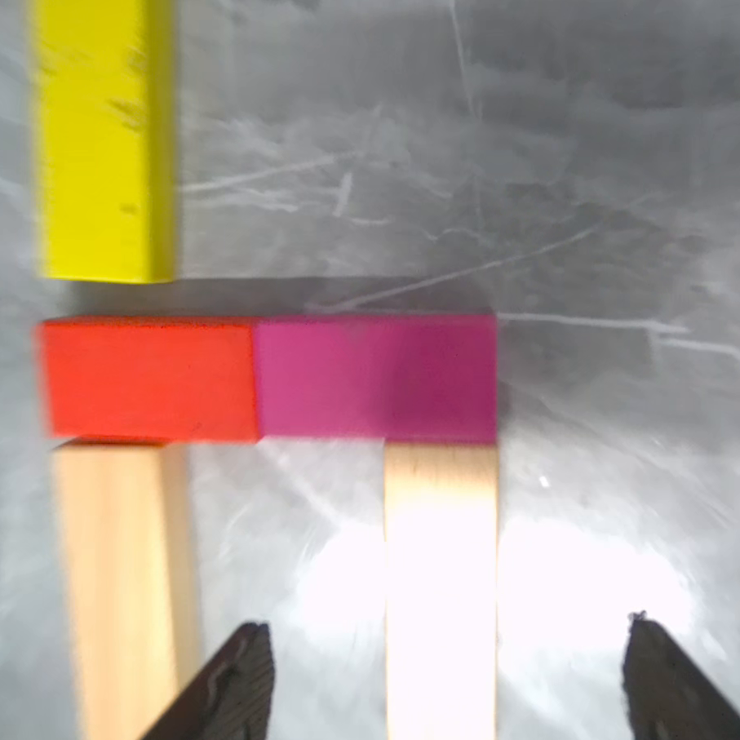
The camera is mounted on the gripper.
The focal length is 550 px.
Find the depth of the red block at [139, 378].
Roughly 14.1 centimeters.

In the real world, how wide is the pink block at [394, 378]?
About 2.8 centimeters, judging by the image.

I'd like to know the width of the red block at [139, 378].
Close to 3.0 centimeters.

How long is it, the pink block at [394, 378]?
It's about 6.0 centimeters long.

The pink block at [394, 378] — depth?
Around 13.5 centimeters.

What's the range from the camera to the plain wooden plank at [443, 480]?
Maybe 13.8 centimeters.

